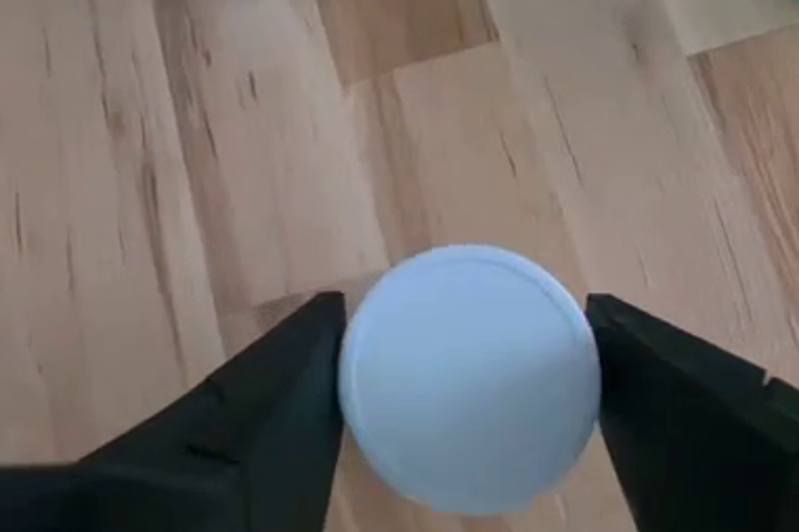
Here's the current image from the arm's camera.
The white cap @ (470, 357) — depth (inches)? Just the number.
3.6
For the white cap @ (470, 357), is its width over 2.5 in? Write 1 for yes and 0 for no.
0
